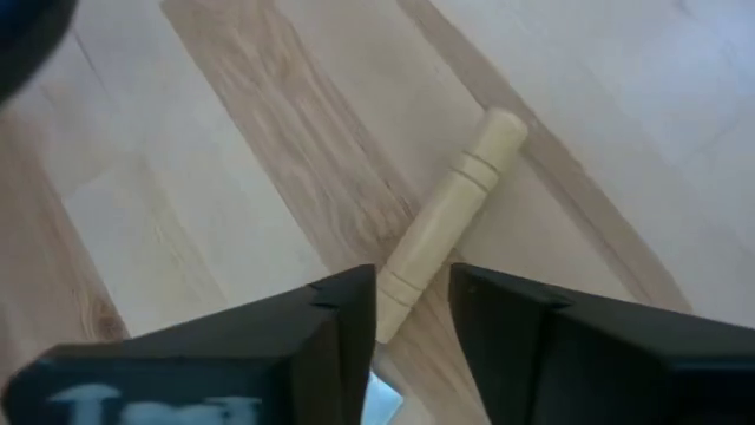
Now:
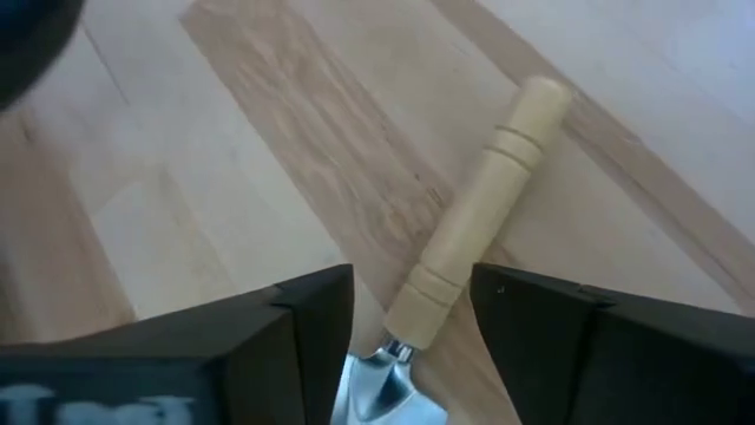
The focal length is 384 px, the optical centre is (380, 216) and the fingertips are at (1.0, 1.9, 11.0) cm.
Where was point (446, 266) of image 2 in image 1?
[410, 270]
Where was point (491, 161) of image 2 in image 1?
[455, 182]
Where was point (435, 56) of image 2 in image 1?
[412, 72]
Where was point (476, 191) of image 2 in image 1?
[441, 207]
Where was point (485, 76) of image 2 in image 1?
[456, 97]
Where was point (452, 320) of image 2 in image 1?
[411, 317]
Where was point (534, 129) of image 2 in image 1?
[495, 157]
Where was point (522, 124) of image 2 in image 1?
[484, 152]
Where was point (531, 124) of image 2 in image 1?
[492, 153]
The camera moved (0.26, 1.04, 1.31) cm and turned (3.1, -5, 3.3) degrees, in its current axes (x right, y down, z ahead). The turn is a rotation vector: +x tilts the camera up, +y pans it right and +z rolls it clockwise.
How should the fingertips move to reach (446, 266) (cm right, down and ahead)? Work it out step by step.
In image 1: (410, 270)
Lens distortion: small
Without the rotation = (410, 270) rotated by (-3.1, 5, -3.3) degrees = (448, 289)
Parallax in y = 289 - 266 = 23 px
Pixels from centre = 289 - 216 = 73 px
Depth = (focal length × move down - pixels from centre × move ahead) / parallax = (384 × 1.04 - 73 × 1.31) / 23 = (399.36 - 95.63) / 23 = 303.73 / 23 = 13.2 cm
Right of the camera = (x - centre x) × depth / focal length = (446 - 380) × 13.2 / 384 = 2.3 cm
Down from the camera = (y - centre y) × depth / focal length = (266 - 216) × 13.2 / 384 = 1.7 cm
From the fingertips = (right, down, depth) - fingertips = (2.3, 1.7, 13.2) - (1.0, 1.9, 11.0) = (1.3, -0.2, 2.2) cm
Between the fingers? no
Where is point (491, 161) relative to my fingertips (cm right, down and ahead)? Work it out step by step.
In image 1: (455, 182)
Lens distortion: small
Without the rotation = (455, 182) rotated by (-3.1, 5, -3.3) degrees = (489, 197)
Parallax in y = 197 - 161 = 36 px
Pixels from centre = 197 - 216 = -19 px
Depth = (focal length × move down - pixels from centre × move ahead) / parallax = (384 × 1.04 - (-19) × 1.31) / 36 = (399.36 - (-24.89)) / 36 = 424.25 / 36 = 11.8 cm
Right of the camera = (x - centre x) × depth / focal length = (491 - 380) × 11.8 / 384 = 3.4 cm
Down from the camera = (y - centre y) × depth / focal length = (161 - 216) × 11.8 / 384 = -1.7 cm
From the fingertips = (right, down, depth) - fingertips = (3.4, -1.7, 11.8) - (1.0, 1.9, 11.0) = (2.4, -3.6, 0.8) cm
Between the fingers? no
